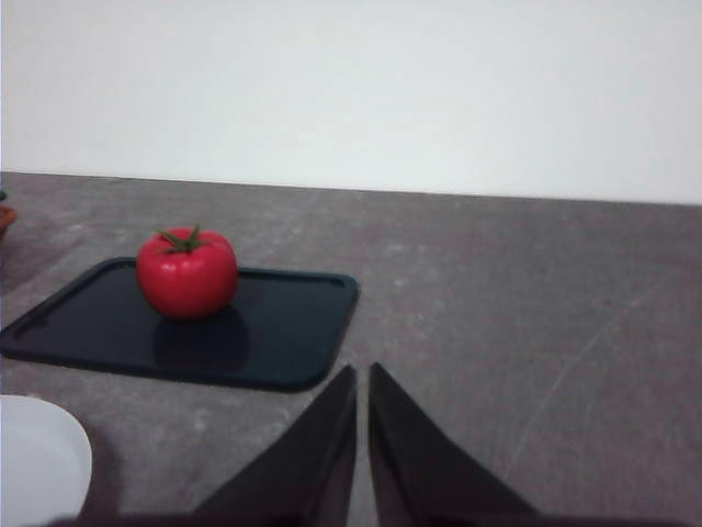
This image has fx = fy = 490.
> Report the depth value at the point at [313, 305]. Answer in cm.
43.3 centimeters
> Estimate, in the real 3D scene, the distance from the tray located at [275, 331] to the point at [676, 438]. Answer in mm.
281 millimeters
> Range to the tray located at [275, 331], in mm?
398 millimeters
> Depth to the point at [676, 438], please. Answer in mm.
299 millimeters
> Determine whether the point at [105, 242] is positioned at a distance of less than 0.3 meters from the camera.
nope
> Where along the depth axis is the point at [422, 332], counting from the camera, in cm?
40.1 centimeters
